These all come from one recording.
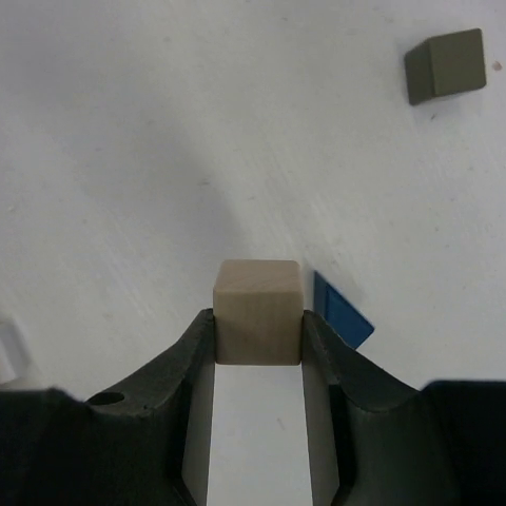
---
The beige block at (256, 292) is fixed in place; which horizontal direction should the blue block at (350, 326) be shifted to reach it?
Left
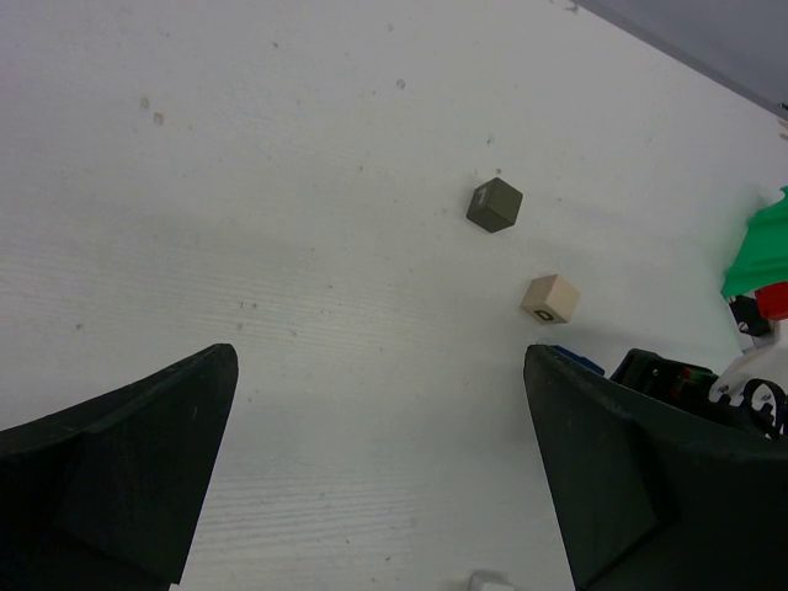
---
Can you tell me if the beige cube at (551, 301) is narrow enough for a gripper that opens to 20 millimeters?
No
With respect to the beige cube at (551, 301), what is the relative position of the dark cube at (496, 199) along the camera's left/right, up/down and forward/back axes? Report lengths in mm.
Left by 46 millimeters, then up by 79 millimeters, then back by 13 millimeters
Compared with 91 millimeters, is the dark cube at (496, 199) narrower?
Yes
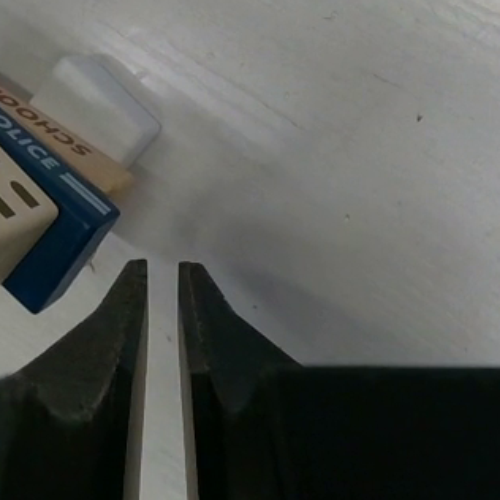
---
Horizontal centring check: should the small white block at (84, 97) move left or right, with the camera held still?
Right
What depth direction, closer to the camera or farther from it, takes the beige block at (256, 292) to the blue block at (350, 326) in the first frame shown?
Farther
